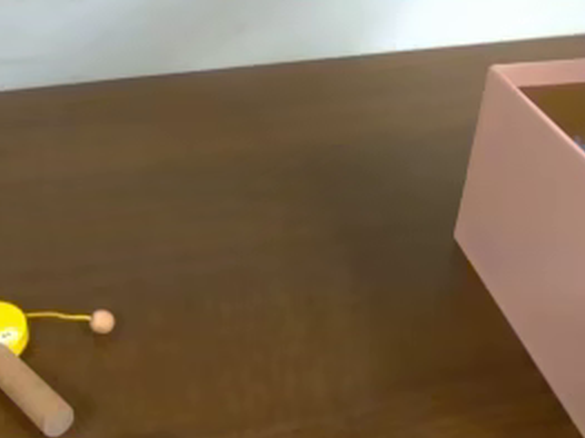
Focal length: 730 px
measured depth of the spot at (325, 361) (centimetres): 33.8
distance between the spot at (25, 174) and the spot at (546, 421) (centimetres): 34.6
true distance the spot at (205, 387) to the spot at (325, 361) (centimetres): 5.8
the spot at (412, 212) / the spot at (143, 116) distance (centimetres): 22.2
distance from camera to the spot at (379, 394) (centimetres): 32.2
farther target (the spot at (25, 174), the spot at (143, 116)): spot at (143, 116)
